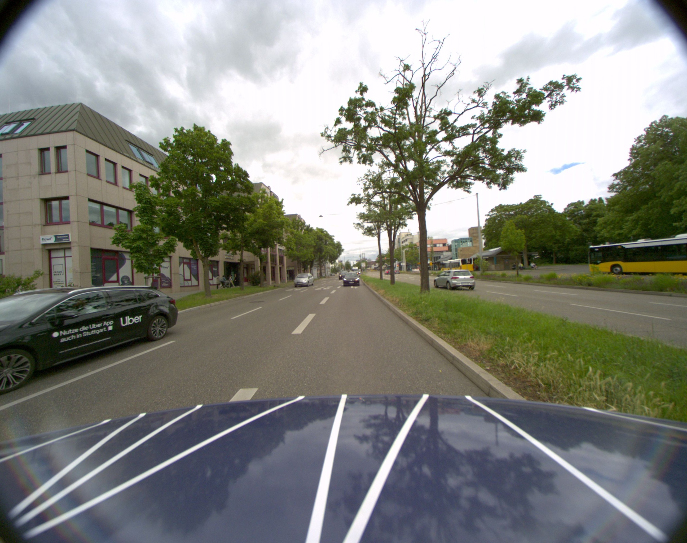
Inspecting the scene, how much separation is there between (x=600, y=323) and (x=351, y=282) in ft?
66.5

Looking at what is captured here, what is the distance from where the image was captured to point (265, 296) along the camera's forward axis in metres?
18.7

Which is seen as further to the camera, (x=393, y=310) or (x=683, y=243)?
(x=683, y=243)

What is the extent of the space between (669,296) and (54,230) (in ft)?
113

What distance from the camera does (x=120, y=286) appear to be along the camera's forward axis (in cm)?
1819

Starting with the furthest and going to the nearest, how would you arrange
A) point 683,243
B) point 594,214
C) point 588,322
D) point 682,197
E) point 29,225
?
point 594,214, point 682,197, point 683,243, point 29,225, point 588,322

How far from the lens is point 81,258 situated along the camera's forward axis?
15425 mm

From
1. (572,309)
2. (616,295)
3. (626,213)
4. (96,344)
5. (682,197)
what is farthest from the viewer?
(626,213)

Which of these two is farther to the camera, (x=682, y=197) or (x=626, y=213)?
(x=626, y=213)

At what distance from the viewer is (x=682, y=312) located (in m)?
7.88

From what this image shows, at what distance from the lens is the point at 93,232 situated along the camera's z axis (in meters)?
16.3

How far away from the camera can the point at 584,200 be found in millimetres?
55044

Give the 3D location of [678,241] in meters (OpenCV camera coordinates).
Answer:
(24.36, -2.39, 17.63)

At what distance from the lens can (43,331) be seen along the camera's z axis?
12.7ft

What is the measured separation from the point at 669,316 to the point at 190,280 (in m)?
31.7

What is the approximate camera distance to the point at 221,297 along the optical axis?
55.8 ft

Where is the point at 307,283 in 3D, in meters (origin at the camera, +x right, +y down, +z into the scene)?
(-4.41, 1.08, 28.39)

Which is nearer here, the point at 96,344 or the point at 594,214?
the point at 96,344

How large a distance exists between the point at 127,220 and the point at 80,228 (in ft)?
13.0

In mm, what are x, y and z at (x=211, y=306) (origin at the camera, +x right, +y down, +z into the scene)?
(-7118, 1726, 12871)

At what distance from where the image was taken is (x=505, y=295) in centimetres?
1366

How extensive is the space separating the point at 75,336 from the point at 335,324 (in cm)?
577

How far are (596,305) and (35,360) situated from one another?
1594 cm
